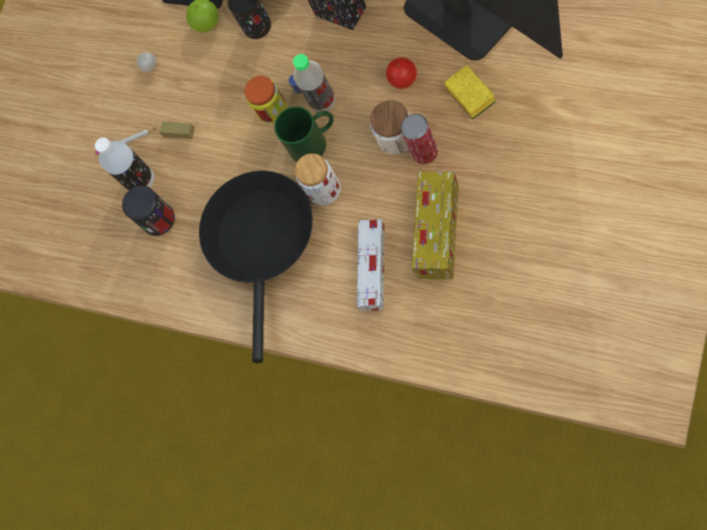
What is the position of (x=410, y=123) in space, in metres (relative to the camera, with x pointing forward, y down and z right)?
(2.112, -0.272, 0.109)

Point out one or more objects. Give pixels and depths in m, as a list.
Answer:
- box (435, 225): 2.106 m
- jar (264, 98): 2.245 m

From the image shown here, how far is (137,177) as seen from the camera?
229.4 centimetres

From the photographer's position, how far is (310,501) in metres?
2.864

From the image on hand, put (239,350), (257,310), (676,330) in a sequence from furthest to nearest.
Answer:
(239,350)
(257,310)
(676,330)

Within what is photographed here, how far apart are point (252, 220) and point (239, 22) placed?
17.06 inches

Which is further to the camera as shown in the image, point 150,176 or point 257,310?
point 150,176

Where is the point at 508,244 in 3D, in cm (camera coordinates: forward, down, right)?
(213.5, -4.0, 30.0)

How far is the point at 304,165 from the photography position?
2.156 m

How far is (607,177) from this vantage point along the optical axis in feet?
6.994

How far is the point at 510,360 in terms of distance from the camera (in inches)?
81.28

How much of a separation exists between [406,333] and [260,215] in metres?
0.403

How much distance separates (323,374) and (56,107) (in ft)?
3.289

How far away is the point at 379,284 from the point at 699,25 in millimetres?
819

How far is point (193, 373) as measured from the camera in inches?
119.90

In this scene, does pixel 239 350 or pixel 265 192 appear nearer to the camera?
pixel 265 192

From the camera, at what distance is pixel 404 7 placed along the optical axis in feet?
7.664

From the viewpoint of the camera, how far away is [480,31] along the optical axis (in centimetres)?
227.8
